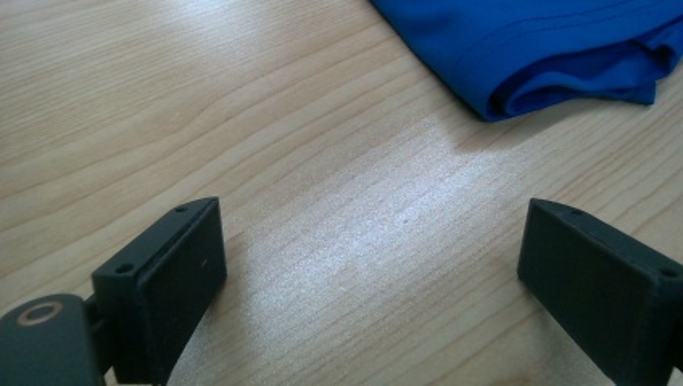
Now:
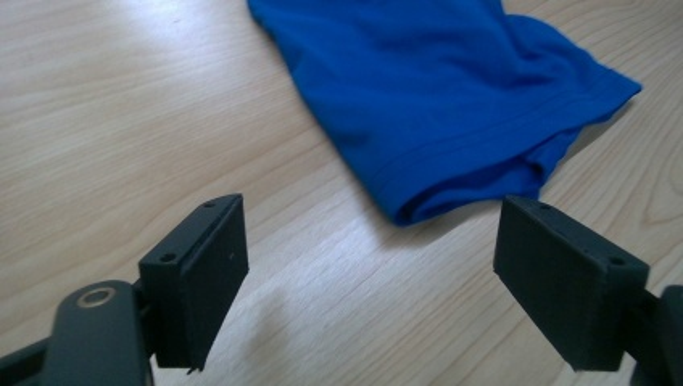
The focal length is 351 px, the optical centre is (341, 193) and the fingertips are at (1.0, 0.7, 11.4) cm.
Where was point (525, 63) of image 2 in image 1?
out of view
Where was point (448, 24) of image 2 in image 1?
out of view
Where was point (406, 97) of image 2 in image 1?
out of view
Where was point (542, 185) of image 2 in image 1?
[666, 75]
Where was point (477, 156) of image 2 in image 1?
[587, 36]
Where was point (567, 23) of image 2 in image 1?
out of view
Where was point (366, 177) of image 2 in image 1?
[444, 70]
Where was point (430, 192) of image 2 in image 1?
[529, 73]
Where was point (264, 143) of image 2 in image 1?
[325, 38]
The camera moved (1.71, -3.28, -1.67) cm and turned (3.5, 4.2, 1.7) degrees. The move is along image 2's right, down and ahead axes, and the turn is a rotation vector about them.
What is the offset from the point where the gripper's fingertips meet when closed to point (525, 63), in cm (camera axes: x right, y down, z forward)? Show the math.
In image 1: out of view, so can't triangulate
Depth by eye: about 18.7 cm
Right of the camera = (x - centre x) * depth / focal length = (525 - 341) * 18.7 / 351 = 9.8 cm
Down from the camera = (y - centre y) * depth / focal length = (63 - 193) * 18.7 / 351 = -6.9 cm
From the fingertips = (right, down, depth) - fingertips = (9.8, -6.9, 18.7) - (1.0, 0.7, 11.4) = (8.8, -7.6, 7.3) cm
If I closed now, would that point be between the fingertips? no
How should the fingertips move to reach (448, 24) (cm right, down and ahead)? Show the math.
In image 1: out of view, so can't triangulate
Depth by eye: about 19.3 cm
Right of the camera = (x - centre x) * depth / focal length = (448 - 341) * 19.3 / 351 = 5.9 cm
Down from the camera = (y - centre y) * depth / focal length = (24 - 193) * 19.3 / 351 = -9.3 cm
From the fingertips = (right, down, depth) - fingertips = (5.9, -9.3, 19.3) - (1.0, 0.7, 11.4) = (4.9, -10.0, 7.9) cm
If I closed now, would that point be between the fingertips? no
